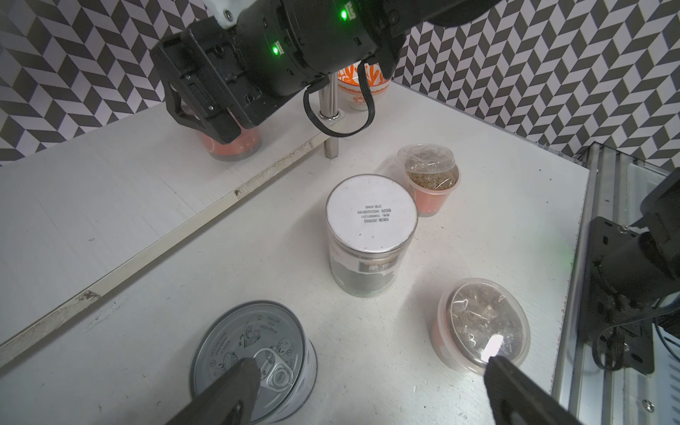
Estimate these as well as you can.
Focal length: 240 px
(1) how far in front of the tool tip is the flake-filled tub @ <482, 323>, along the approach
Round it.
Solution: roughly 9 cm
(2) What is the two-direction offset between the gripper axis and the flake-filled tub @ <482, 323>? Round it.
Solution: right by 11 cm, then down by 7 cm
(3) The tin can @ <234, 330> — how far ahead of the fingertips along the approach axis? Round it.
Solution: roughly 6 cm
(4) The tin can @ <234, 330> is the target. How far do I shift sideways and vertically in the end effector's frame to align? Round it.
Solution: left by 9 cm, then down by 5 cm
